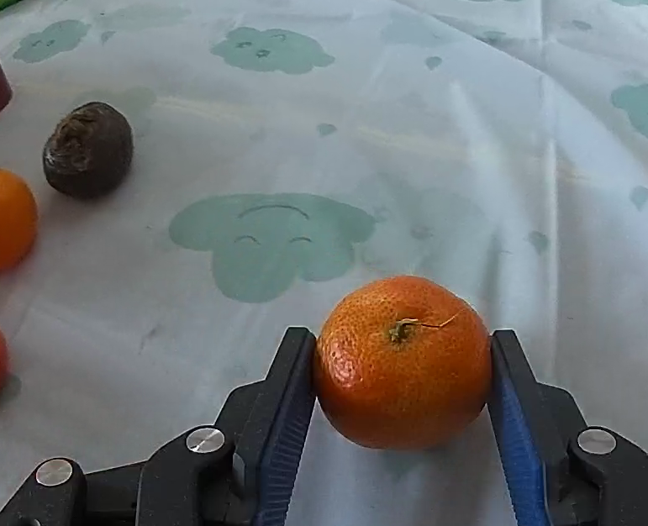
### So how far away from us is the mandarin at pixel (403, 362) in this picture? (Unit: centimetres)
10

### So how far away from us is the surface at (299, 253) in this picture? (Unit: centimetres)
17

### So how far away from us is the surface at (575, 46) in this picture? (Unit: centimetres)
22

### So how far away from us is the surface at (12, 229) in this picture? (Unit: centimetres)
16

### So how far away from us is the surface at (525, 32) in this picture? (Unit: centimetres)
23

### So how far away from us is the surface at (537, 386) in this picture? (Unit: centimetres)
10

